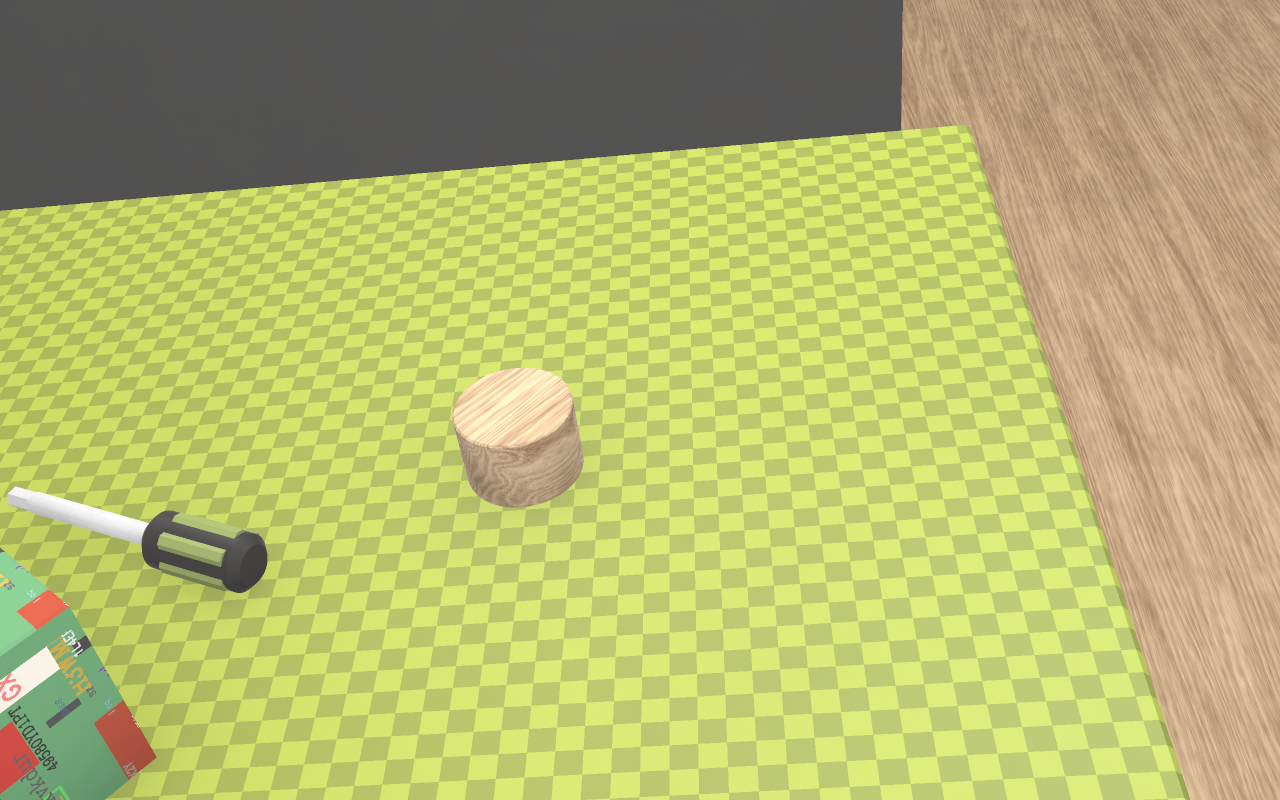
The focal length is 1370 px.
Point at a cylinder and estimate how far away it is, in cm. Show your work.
Location: (518, 437)
Edge pixels: (502, 370), (536, 504)
Apparent size = sqrt((536 - 502)**2 + (504 - 370)**2) = 138 px
True size ~ 4.9 cm
Distance = focal length * true size / apparent size = 1370 * 4.9 / 138 = 48.6 cm
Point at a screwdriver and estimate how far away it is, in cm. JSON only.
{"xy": [167, 540], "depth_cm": 44.6}
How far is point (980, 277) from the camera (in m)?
0.536
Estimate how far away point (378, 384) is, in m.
0.527
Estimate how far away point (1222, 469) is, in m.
1.580
